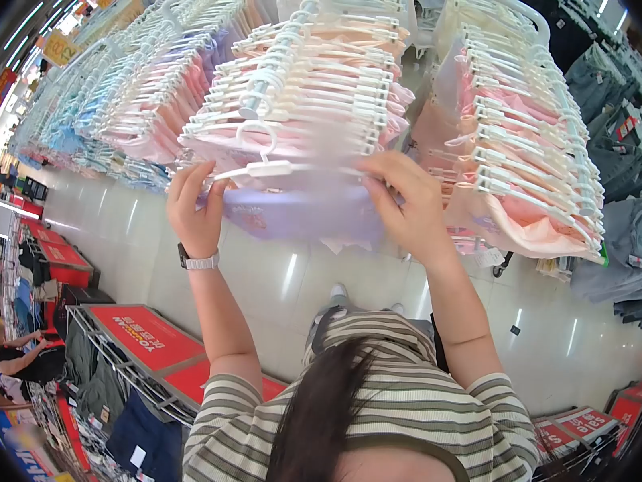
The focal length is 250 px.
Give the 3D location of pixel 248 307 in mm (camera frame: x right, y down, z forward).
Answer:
(-490, 454, 1583)

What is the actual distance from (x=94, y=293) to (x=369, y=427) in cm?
298.8

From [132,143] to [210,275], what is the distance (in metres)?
0.351

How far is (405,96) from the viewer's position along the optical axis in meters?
0.285

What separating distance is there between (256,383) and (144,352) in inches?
42.76

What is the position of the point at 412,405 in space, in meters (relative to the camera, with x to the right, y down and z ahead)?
(0.094, 0.170, 0.201)

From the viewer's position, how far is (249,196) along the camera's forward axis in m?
0.301

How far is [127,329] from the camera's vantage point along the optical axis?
105.1 centimetres

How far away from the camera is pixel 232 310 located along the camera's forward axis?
36.2cm

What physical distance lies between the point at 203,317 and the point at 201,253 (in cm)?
10.9

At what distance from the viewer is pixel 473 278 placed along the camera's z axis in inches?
50.85

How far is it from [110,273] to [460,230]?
3.005 m

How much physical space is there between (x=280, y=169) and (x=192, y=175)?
10.4 cm

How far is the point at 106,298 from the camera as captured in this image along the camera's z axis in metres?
1.861

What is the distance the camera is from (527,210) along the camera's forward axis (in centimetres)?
25.7

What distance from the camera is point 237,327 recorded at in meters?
0.369

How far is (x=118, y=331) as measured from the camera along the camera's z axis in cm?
99.9

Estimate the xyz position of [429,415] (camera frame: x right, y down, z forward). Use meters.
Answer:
(0.109, 0.176, 0.185)
